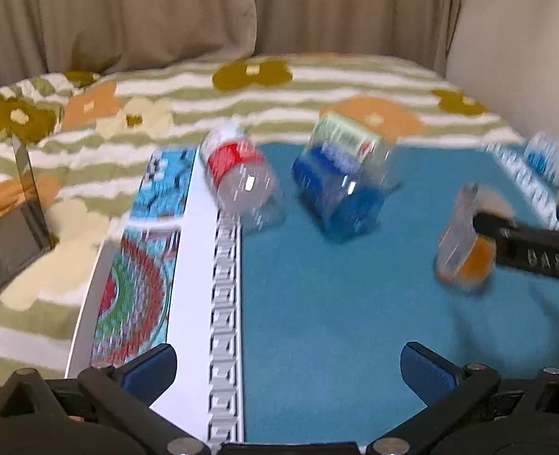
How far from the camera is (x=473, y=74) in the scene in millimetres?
1210

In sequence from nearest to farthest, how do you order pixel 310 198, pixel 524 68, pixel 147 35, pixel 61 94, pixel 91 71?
pixel 310 198
pixel 524 68
pixel 61 94
pixel 147 35
pixel 91 71

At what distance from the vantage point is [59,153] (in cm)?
84.4

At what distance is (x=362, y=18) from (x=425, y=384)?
158.9 cm

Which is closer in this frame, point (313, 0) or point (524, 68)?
point (524, 68)

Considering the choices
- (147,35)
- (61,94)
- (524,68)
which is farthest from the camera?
(147,35)

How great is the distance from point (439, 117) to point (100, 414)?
107.9 cm

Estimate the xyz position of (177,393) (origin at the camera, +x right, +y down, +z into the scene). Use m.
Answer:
(-0.079, 0.124, 0.236)

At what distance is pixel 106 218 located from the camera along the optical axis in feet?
2.161

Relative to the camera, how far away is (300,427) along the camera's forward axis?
0.220m

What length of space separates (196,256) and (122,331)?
0.104 meters

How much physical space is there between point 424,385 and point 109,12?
5.269ft

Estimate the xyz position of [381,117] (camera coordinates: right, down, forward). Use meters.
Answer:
(0.281, -0.313, 0.917)

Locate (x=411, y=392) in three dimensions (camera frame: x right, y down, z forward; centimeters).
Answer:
(10.3, 12.6, 23.5)

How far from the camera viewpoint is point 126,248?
33.2cm

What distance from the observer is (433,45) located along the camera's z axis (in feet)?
4.416

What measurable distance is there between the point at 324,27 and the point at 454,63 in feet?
1.968

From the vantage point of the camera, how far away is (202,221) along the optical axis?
14.54 inches

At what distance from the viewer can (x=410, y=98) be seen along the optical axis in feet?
3.354

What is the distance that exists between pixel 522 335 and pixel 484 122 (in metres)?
0.856

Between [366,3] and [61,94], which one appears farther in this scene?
[366,3]

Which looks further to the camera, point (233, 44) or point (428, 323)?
point (233, 44)

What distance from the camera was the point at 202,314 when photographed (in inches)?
11.36
